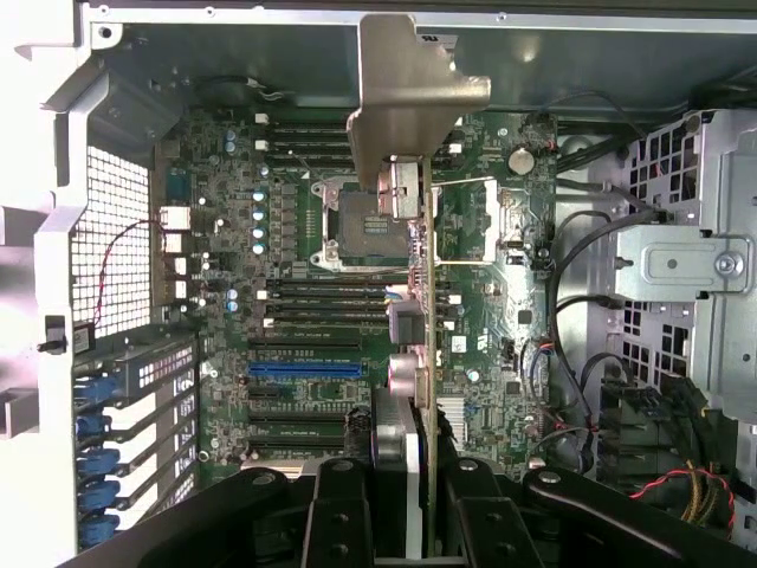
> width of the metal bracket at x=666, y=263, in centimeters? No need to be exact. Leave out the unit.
5
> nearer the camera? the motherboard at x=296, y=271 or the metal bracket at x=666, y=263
metal bracket
